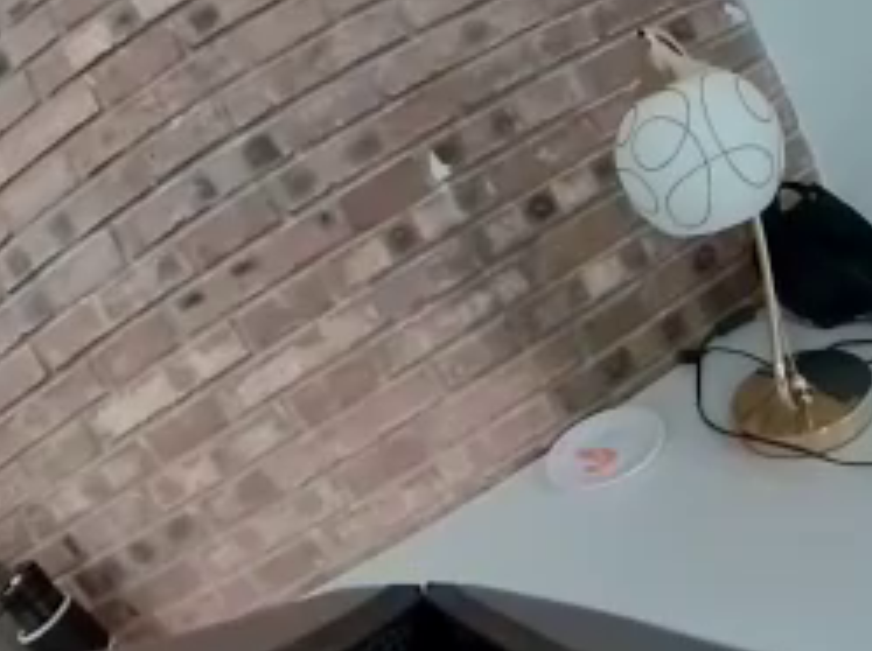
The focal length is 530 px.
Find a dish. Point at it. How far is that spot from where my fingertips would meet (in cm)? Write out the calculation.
Where the fingertips would meet: at (391, 576), depth ≈ 10.7 cm
Dish: at (607, 453), depth ≈ 61.1 cm
Ahead = object depth - fingertip depth = 61.1 - 10.7 = 50.4 cm
Right of the fingertips ≈ 22.8 cm
Down from the fingertips ≈ 9.9 cm
Total distance = √(ahead² + right² + down²) = √(50.4² + 22.8² + 9.9²) = 56.2 cm
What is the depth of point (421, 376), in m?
0.66
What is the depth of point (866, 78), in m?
0.52
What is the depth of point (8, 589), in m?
0.53
